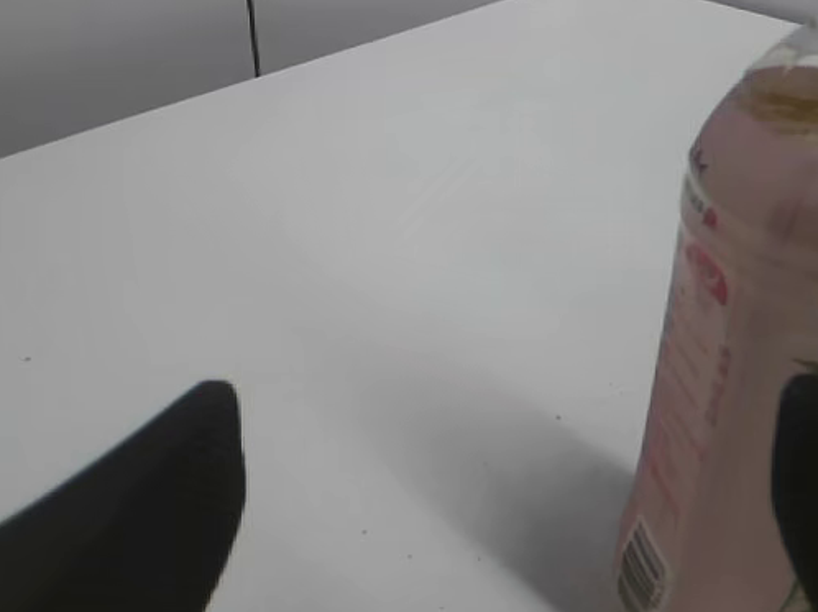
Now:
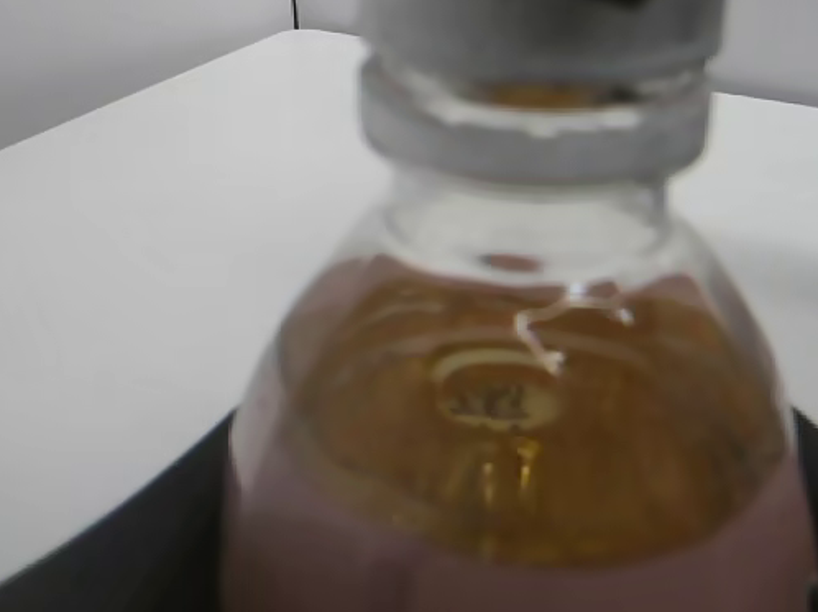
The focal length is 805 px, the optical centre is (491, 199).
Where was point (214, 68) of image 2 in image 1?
out of view
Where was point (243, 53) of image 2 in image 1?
out of view
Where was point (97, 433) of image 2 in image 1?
[469, 232]
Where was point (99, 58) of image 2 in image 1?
out of view
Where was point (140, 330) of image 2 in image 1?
[492, 176]
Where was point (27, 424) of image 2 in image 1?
[424, 217]
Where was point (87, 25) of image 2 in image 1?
out of view
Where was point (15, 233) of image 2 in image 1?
[401, 99]
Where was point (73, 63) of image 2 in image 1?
out of view
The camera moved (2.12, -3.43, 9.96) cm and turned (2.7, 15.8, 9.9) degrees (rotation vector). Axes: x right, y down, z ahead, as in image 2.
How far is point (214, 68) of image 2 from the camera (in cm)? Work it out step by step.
Same point in image 1: out of view, so can't triangulate
Estimated depth ≈ 63.6 cm
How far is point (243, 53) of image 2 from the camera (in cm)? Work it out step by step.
Same point in image 1: out of view, so can't triangulate
Estimated depth ≈ 67.3 cm
